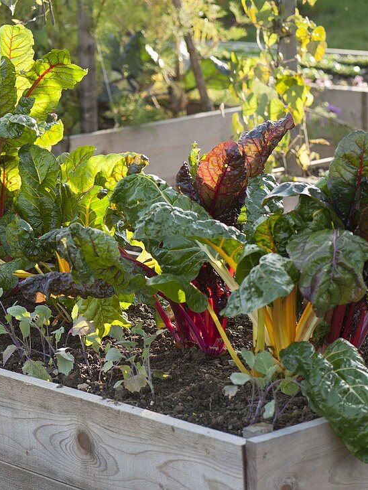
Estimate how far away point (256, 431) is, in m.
1.80
